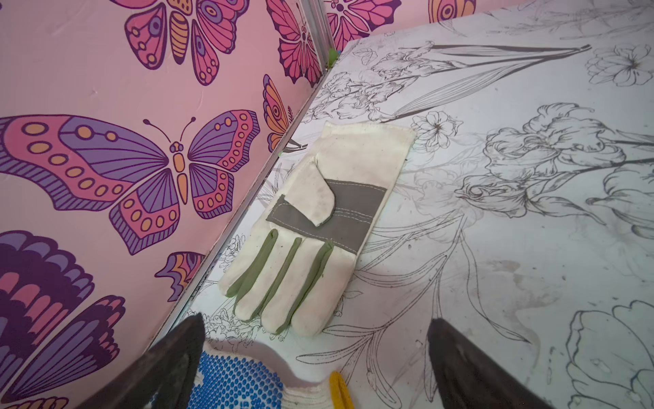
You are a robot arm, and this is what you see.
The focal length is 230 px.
Input: Which sits closer to the camera, the blue-dotted knit glove at (236,382) or the point at (514,40), in this frame?
Output: the blue-dotted knit glove at (236,382)
Input: Has the point at (418,104) got more than 490 millimetres of space between it and the camera? Return a boolean.
Output: false
Input: Can you see whether the point at (220,135) or the point at (369,24) is farther from the camera?
Output: the point at (369,24)
Input: How far would I have to move to get from the point at (418,104) to the blue-dotted knit glove at (236,382) in a straight line?
Output: approximately 343 millimetres
Input: what is distance of the point at (99,180) to the camera
Output: approximately 241 millimetres
Input: What distance is the point at (305,396) from the camera at?
Output: approximately 165 millimetres
